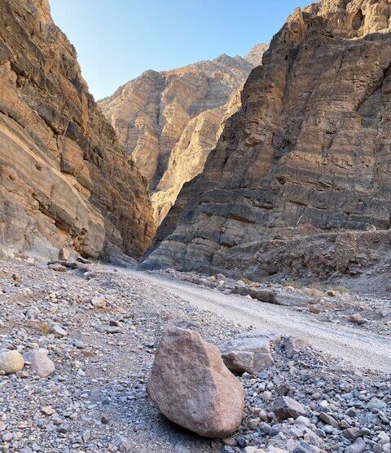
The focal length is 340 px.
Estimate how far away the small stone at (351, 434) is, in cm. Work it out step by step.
Edge pixels: (342, 433), (361, 433)
Actual size: about 17.4 cm
Apparent size = 361 - 342 = 19 px
Distance from the camera = focal length * actual size / apparent size = 340 * 17.4 / 19 = 311.4 cm
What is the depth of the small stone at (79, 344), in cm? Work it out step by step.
Edge pixels: (72, 343), (85, 347)
Actual size: about 19.5 cm
Apparent size = sqrt((85 - 72)^2 + (347 - 343)^2) = 14 px
Distance from the camera = focal length * actual size / apparent size = 340 * 19.5 / 14 = 473.6 cm
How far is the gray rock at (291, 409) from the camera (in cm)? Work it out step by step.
Edge pixels: (272, 409), (304, 409)
Actual size: about 32.8 cm
Apparent size = 304 - 272 = 32 px
Distance from the camera = focal length * actual size / apparent size = 340 * 32.8 / 32 = 348.5 cm
